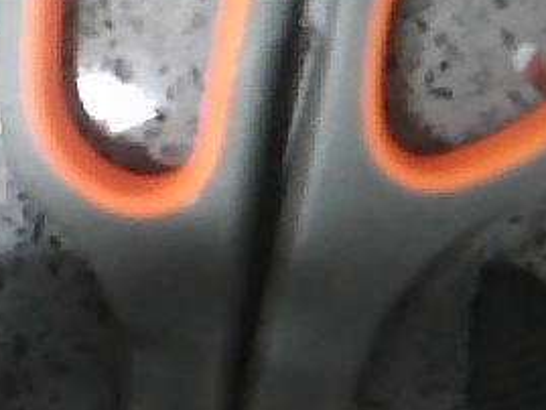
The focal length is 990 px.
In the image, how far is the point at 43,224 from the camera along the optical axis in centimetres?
12.7

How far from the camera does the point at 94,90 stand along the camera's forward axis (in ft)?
0.399

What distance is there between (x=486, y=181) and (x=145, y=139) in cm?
4.1

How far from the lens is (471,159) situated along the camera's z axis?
4.52 inches

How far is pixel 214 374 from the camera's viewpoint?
12.2 centimetres

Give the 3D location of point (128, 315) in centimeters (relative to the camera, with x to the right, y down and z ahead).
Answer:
(-1.7, 1.3, 11.9)

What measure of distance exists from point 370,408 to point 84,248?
44 millimetres

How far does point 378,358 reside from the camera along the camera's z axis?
13.2cm

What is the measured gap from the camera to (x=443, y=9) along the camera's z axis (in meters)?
0.119

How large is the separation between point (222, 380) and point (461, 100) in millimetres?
44

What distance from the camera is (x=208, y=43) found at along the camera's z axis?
12.0cm

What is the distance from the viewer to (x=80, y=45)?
0.394ft

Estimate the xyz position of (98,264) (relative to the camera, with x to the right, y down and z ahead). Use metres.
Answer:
(-0.020, 0.007, 0.117)

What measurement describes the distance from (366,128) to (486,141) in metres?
0.015

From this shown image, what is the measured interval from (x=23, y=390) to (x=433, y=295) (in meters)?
0.054

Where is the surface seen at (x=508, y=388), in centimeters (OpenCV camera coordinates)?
(2.4, 1.9, 10.7)

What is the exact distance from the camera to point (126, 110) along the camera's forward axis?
4.82 inches
